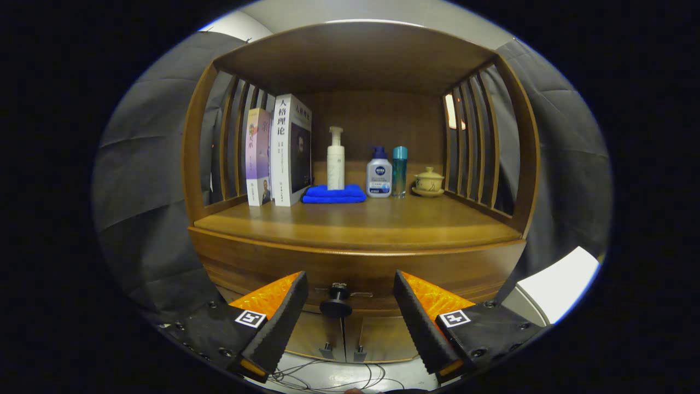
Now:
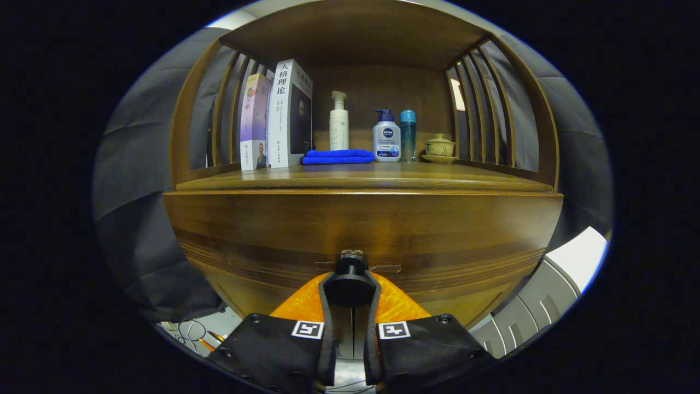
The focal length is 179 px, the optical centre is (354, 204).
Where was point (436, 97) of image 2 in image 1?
[431, 123]
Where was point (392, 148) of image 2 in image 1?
[384, 185]
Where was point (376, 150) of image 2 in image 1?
[369, 187]
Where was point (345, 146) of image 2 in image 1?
[341, 183]
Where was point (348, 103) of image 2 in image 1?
[345, 135]
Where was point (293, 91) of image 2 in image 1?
[293, 130]
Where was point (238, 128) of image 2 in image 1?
[243, 159]
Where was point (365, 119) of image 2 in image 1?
[360, 148]
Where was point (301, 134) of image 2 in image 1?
[300, 170]
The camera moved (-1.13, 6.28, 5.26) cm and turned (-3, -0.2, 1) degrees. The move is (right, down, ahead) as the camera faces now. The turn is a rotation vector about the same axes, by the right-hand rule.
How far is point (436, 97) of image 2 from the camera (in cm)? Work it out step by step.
Same point in image 1: (431, 123)
Lens distortion: too large to triangulate
Depth by eye ~ 39.1 cm
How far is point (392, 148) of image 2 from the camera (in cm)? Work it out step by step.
Same point in image 1: (384, 185)
Lens distortion: too large to triangulate
Depth by eye ~ 36.2 cm
